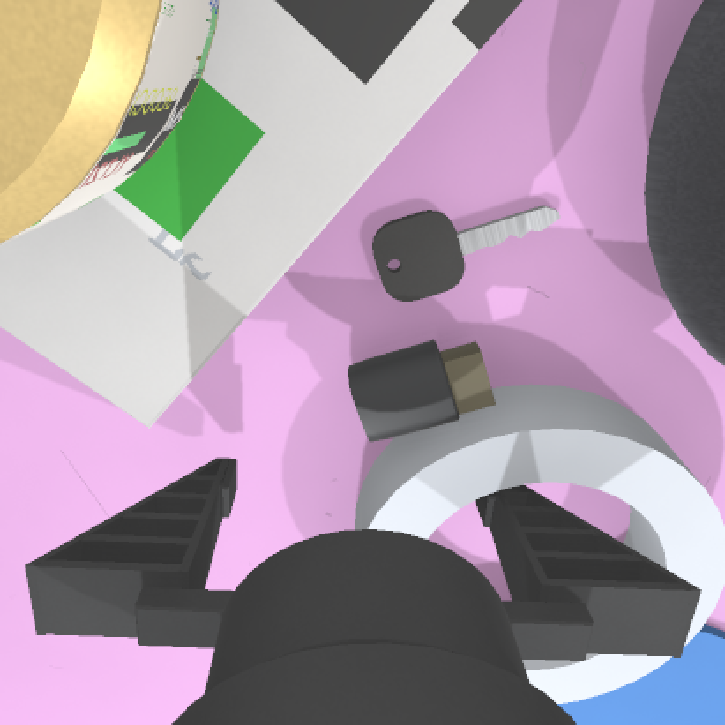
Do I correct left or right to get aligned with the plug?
right
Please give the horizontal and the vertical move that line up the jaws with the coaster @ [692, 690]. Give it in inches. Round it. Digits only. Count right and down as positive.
(5, 4)
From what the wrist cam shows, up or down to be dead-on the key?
up
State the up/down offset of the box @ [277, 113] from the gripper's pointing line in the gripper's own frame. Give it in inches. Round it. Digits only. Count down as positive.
-4
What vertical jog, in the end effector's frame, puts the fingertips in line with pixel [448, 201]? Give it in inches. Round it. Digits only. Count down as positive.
-3
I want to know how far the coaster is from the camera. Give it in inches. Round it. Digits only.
9
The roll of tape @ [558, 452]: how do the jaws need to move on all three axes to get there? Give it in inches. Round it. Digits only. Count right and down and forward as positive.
(2, -1, -1)
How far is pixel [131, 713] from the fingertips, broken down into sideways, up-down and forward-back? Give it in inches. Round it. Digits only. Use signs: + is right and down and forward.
(-4, 5, 1)
